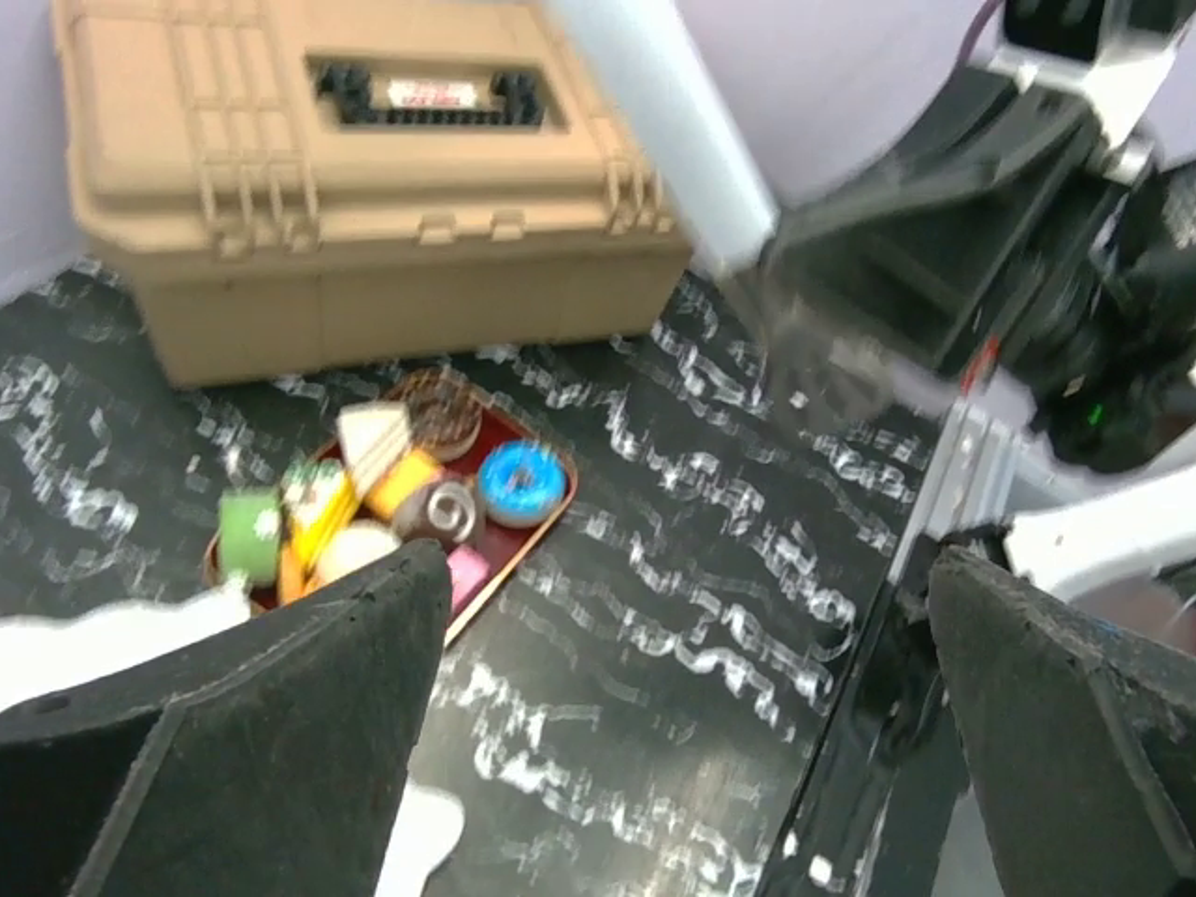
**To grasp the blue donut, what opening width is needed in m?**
0.066 m

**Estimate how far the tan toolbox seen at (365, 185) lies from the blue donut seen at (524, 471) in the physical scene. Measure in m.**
0.239 m

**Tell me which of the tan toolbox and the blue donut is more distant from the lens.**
the blue donut

